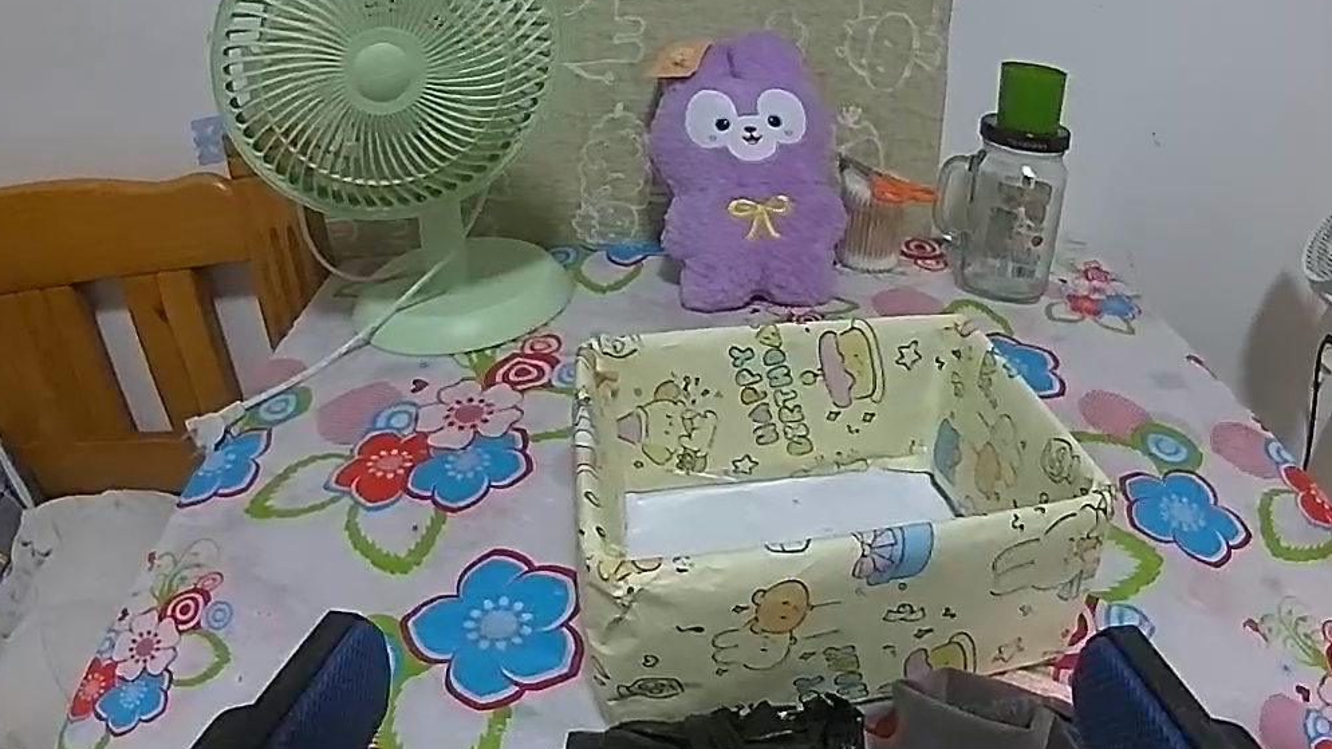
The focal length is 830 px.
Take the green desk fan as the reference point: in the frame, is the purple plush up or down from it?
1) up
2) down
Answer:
2)
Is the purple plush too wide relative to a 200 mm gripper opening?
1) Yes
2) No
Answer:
2)
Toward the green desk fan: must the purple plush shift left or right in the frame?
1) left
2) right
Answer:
1)
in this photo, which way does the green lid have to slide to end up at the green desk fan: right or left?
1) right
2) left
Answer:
2)
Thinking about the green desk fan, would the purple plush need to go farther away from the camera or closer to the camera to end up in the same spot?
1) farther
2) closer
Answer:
2)
